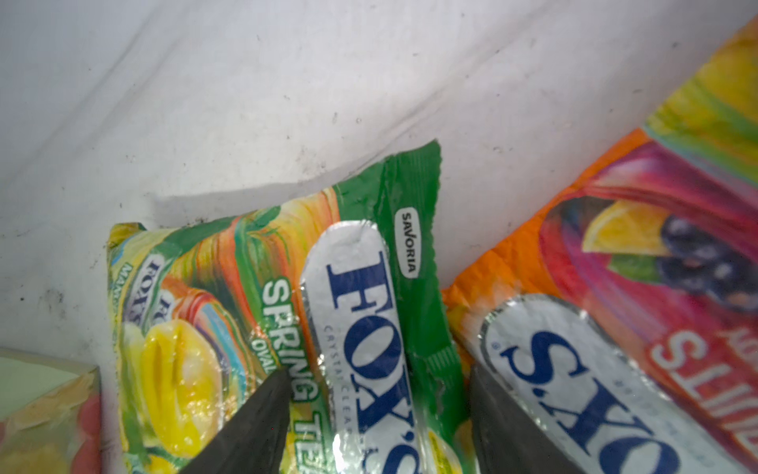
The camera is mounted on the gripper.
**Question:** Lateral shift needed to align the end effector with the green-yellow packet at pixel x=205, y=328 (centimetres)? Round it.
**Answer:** 6 to the left

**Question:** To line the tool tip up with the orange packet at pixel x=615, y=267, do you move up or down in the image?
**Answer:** up

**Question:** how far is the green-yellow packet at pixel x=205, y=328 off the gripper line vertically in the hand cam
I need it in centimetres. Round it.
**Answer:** 2 up

